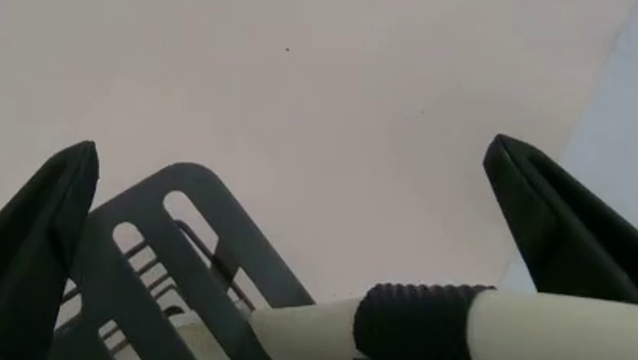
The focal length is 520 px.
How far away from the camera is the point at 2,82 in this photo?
16.49 inches

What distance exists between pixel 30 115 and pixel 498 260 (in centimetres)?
41.0

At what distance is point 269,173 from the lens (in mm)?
439

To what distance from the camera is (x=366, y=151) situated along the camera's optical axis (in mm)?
474

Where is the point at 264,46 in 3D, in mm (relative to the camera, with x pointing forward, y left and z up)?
(507, 54, 132)

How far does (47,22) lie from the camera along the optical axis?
1.489 ft

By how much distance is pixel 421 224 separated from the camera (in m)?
0.442

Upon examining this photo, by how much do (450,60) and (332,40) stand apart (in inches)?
5.08

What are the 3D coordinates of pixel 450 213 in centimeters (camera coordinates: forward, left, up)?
(45.4, -11.0, -2.8)

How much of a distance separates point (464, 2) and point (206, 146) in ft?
1.181

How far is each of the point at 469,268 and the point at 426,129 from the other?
0.143 meters

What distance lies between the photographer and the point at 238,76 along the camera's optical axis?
0.484m

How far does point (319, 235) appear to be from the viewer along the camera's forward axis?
0.416 metres

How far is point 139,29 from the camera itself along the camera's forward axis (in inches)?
18.78
